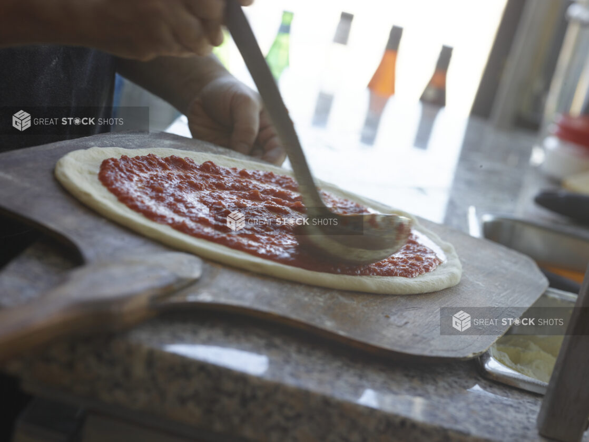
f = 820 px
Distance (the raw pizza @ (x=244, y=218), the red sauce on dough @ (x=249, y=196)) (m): 0.05
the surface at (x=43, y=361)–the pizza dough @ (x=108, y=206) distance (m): 0.13
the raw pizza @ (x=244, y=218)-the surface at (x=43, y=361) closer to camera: surface at (x=43, y=361)
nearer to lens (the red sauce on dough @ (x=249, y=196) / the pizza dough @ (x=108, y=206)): pizza dough
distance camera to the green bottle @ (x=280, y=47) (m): 1.24
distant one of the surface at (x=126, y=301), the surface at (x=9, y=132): surface at (x=9, y=132)
